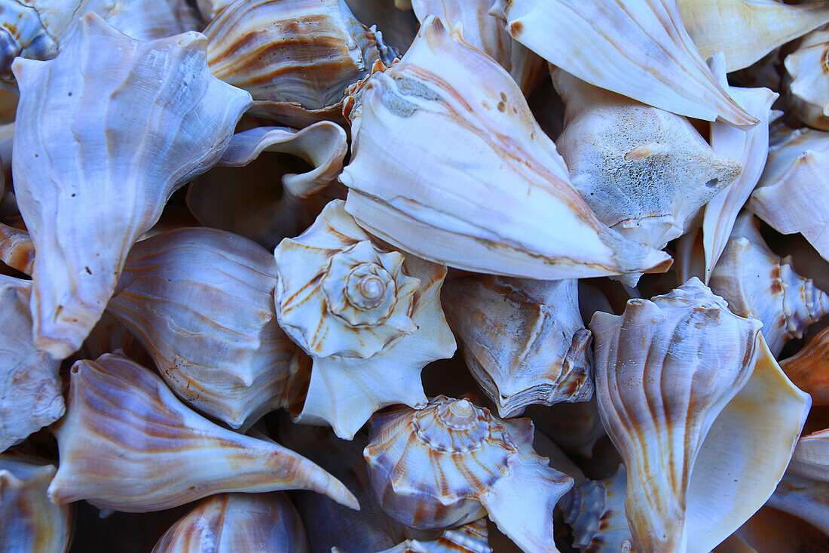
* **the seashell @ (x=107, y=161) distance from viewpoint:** 286 millimetres
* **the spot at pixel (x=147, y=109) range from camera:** 290 millimetres
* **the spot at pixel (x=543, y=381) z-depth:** 318 millimetres
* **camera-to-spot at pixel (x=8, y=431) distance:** 288 millimetres
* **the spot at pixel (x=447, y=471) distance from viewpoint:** 306 millimetres
